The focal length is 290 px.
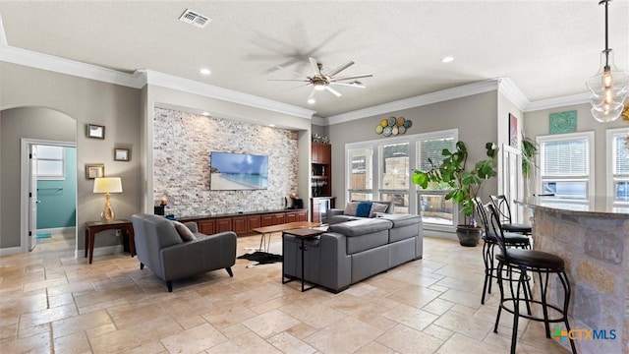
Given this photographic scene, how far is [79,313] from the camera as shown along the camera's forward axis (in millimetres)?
2764

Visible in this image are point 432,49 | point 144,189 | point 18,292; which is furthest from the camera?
point 144,189

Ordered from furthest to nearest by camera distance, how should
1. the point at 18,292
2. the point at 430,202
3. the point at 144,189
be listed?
the point at 430,202, the point at 144,189, the point at 18,292

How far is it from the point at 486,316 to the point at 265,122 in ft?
18.5

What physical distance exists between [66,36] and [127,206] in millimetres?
2732

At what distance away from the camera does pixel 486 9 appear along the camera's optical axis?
10.4 ft

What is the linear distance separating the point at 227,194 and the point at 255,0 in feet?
14.7

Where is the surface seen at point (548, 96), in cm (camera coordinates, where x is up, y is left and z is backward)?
(176, -516, -645)

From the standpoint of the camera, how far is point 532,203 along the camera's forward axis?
246 centimetres

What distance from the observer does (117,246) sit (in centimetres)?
509

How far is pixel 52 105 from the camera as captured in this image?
178 inches

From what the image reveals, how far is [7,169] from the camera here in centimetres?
500

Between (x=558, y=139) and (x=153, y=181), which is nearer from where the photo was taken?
(x=153, y=181)

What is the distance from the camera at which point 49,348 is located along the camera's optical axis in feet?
7.22

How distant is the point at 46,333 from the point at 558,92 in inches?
346

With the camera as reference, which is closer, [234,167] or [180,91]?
[180,91]

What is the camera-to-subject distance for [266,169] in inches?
289

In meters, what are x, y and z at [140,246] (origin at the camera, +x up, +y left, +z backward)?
(-0.91, 2.29, -3.85)

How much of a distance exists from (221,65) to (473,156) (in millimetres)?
4940

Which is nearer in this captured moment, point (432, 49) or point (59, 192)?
point (432, 49)

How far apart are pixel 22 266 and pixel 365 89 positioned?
6.34 meters

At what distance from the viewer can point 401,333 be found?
2.39m

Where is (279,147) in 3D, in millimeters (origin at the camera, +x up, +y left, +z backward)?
(759, 913, -7668)
